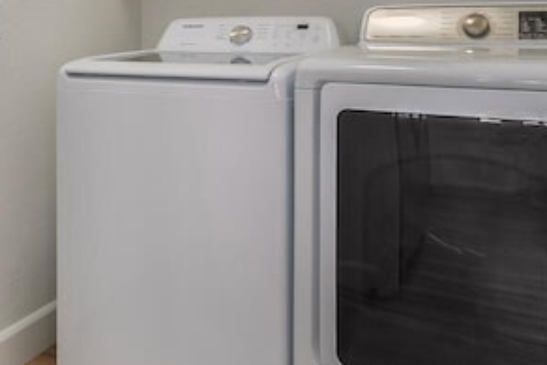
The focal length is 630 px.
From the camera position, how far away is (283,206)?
4.75 ft

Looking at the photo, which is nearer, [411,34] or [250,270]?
[250,270]

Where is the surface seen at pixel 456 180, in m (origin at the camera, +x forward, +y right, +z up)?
(1.32, 0.35, 0.01)

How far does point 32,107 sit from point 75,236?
1.66 feet

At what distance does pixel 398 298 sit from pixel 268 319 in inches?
11.6

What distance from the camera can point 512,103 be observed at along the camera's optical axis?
1252 millimetres

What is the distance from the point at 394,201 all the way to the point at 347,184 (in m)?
0.10

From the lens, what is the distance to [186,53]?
2.06 metres

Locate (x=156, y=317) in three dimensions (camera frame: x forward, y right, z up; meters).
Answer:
(1.60, -0.30, -0.34)

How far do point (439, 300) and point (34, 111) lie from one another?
51.6 inches

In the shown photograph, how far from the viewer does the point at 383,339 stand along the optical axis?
1.41 metres

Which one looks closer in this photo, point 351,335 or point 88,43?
point 351,335

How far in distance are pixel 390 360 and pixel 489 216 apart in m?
0.37

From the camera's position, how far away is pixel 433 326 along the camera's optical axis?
1373 millimetres

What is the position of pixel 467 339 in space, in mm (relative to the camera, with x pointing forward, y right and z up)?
(1350, 368, -304)

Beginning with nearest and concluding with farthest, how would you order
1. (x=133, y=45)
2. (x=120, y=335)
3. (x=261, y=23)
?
(x=120, y=335) → (x=261, y=23) → (x=133, y=45)

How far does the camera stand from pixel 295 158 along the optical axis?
4.72ft

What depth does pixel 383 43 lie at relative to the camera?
1.87 meters

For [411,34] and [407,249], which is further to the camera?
[411,34]

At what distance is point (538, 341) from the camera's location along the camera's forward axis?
131 cm

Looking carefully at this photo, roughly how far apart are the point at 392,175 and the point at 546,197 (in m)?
0.27

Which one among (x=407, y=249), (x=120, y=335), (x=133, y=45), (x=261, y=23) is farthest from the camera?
(x=133, y=45)

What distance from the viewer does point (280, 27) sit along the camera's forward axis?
2057 mm
